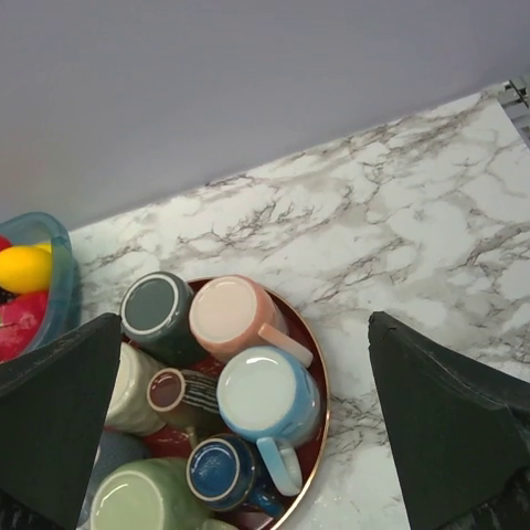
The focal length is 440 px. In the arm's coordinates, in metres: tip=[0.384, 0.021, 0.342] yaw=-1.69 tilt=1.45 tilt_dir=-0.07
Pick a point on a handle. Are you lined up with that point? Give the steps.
Handle: pixel (281, 458)
Going straight down, the gripper lands at: (370, 461)
Offset right in the image ≈ -0.067 m
Offset up in the image ≈ -0.003 m
Image right, in the arm's axes = (cos(yaw), sin(yaw)) = (cos(-1.69), sin(-1.69)) = (-0.119, -0.993)
Image up, in the arm's axes = (-sin(yaw), cos(yaw)) = (0.993, -0.119)
Move = offset right × image right + offset up × image up = -0.067 × (-0.119, -0.993) + (-0.003) × (0.993, -0.119) = (0.005, 0.067) m
Target = tip + move = (0.384, 0.021) + (0.005, 0.067) = (0.389, 0.088) m
Distance to move = √(0.005² + 0.067²) = 0.067 m
Lined up (within 0.02 m)? 0.067 ≥ 0.02, so no
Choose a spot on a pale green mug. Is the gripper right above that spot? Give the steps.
Pale green mug: pixel (145, 496)
Going straight down, the gripper lands at: (370, 461)
Offset right in the image ≈ -0.178 m
Offset up in the image ≈ -0.030 m
Image right, in the arm's axes = (cos(yaw), sin(yaw)) = (cos(-1.69), sin(-1.69)) = (-0.119, -0.993)
Image up, in the arm's axes = (-sin(yaw), cos(yaw)) = (0.993, -0.119)
Move = offset right × image right + offset up × image up = -0.178 × (-0.119, -0.993) + (-0.030) × (0.993, -0.119) = (-0.009, 0.180) m
Target = tip + move = (0.384, 0.021) + (-0.009, 0.180) = (0.375, 0.201) m
Distance to move = √((-0.009)² + 0.180²) = 0.180 m
Lined up (within 0.02 m)? 0.180 ≥ 0.02, so no
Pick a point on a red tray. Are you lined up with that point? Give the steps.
Red tray: pixel (170, 442)
Going straight down, the gripper lands at: (370, 461)
Offset right in the image ≈ -0.213 m
Offset up in the image ≈ 0.032 m
Image right, in the arm's axes = (cos(yaw), sin(yaw)) = (cos(-1.69), sin(-1.69)) = (-0.119, -0.993)
Image up, in the arm's axes = (-sin(yaw), cos(yaw)) = (0.993, -0.119)
Move = offset right × image right + offset up × image up = -0.213 × (-0.119, -0.993) + 0.032 × (0.993, -0.119) = (0.057, 0.208) m
Target = tip + move = (0.384, 0.021) + (0.057, 0.208) = (0.441, 0.229) m
Distance to move = √(0.057² + 0.208²) = 0.216 m
Lined up (within 0.02 m)? 0.216 ≥ 0.02, so no
